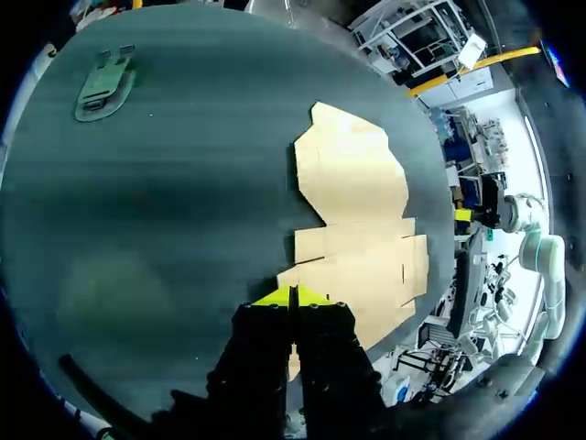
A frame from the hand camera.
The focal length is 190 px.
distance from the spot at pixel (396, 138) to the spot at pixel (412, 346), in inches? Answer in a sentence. The distance of the spot at pixel (396, 138) from the spot at pixel (412, 346) is about 75.2 inches.
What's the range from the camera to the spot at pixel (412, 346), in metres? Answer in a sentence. The spot at pixel (412, 346) lies at roughly 1.273 metres from the camera.
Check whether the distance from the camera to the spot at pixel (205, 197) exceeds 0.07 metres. Yep.
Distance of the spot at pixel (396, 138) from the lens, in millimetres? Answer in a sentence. The spot at pixel (396, 138) is at a depth of 362 millimetres.
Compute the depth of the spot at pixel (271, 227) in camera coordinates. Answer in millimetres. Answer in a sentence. Along the camera's viewing axis, the spot at pixel (271, 227) is 196 millimetres out.
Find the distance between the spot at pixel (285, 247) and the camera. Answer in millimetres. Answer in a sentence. The camera is separated from the spot at pixel (285, 247) by 202 millimetres.
